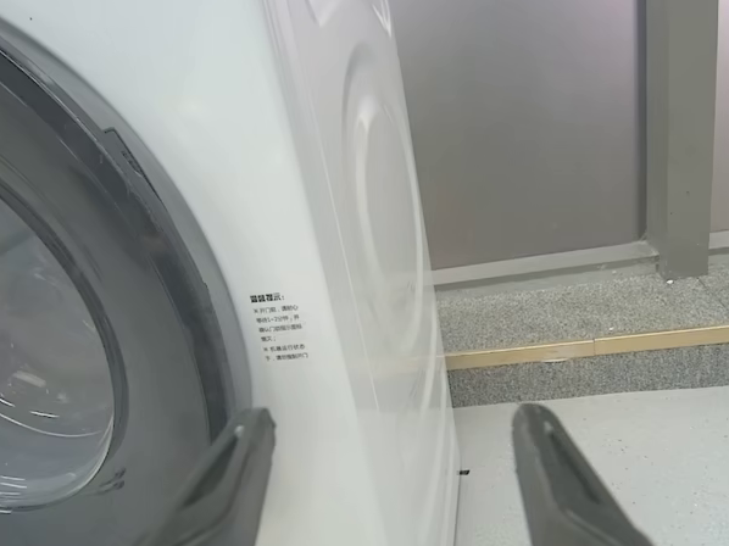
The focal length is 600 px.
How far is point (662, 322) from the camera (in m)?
1.081
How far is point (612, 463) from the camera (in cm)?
92.8
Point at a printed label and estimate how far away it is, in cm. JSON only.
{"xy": [276, 312], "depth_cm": 39.0}
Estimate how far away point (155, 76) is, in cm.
33.7
